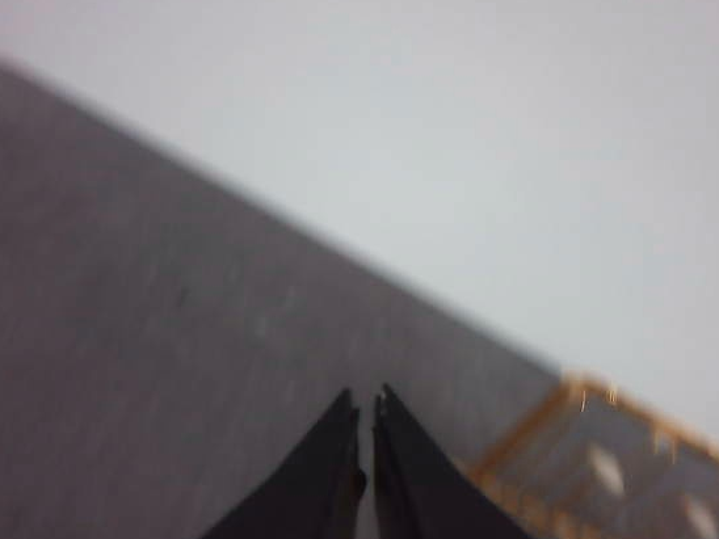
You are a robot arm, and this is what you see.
[request] Which is further off, the spot at 508,496 or the spot at 307,39? Use a full sentence.
[reply] Of the spot at 508,496 and the spot at 307,39, the more remote from the camera is the spot at 307,39.
[request] Which is further off, the spot at 709,357 or the spot at 207,11? Use a full sentence.
[reply] Of the spot at 709,357 and the spot at 207,11, the more remote from the camera is the spot at 709,357.
[request] From the camera, how far is the spot at 276,156? Use a full sentence.
[reply] From where the picture was taken, the spot at 276,156 is about 0.759 metres away.
[request] Find the depth of the spot at 705,307. Use a full sentence.
[reply] The distance between the lens and the spot at 705,307 is 0.773 metres.
[request] What distance is there between the spot at 207,11 and the spot at 705,307? Use a full sentence.
[reply] Going straight from the spot at 207,11 to the spot at 705,307 covers 0.717 metres.
